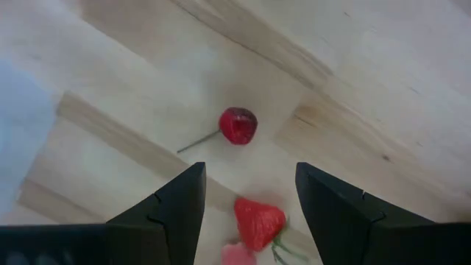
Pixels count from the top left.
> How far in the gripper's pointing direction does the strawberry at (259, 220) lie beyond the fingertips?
I'd say 0.9 in.
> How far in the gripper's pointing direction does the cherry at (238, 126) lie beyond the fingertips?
I'd say 1.3 in.
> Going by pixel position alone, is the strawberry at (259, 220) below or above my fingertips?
The strawberry at (259, 220) appears below the fingertips in the picture.
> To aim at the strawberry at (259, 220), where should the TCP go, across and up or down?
Translate 0.2 in to the right and 1.9 in down.
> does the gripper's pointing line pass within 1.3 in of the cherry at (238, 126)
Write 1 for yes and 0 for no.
1
